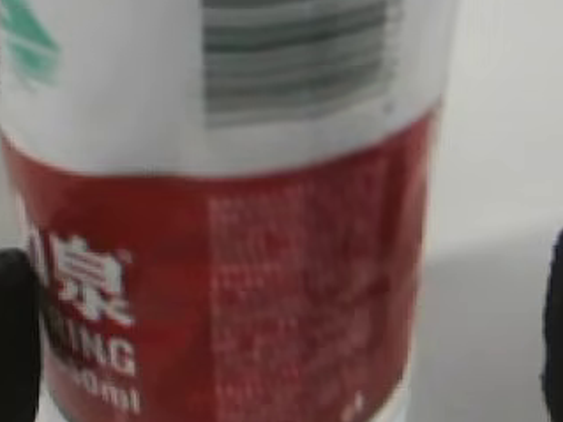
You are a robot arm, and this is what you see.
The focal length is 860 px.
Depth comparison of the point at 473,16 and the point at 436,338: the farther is the point at 473,16.
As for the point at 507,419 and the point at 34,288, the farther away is the point at 507,419.
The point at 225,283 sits 11.2 centimetres from the camera.
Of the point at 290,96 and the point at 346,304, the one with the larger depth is the point at 346,304.
